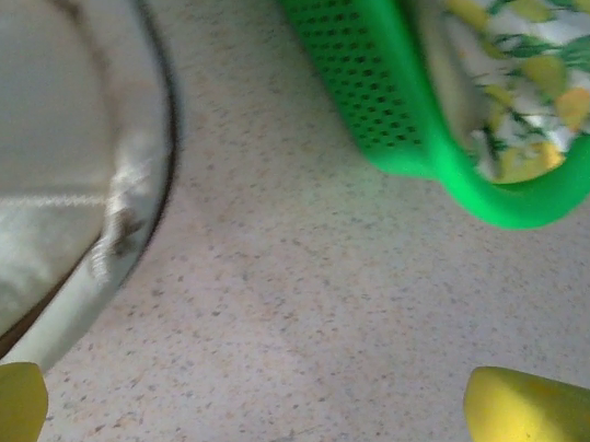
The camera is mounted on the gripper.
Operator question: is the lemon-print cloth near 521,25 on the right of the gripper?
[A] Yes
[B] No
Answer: A
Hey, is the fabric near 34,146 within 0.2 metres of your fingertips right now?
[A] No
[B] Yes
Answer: B
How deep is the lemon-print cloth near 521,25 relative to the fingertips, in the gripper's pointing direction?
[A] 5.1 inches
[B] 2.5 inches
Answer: A
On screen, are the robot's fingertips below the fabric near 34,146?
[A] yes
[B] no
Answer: A
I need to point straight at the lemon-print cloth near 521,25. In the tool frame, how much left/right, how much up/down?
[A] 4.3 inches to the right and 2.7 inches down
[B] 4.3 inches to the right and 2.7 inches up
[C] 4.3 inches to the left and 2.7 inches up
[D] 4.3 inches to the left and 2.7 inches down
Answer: B
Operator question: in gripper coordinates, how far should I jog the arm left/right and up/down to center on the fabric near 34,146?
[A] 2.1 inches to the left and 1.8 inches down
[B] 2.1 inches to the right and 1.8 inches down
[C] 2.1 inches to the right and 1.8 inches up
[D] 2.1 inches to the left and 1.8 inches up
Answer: D
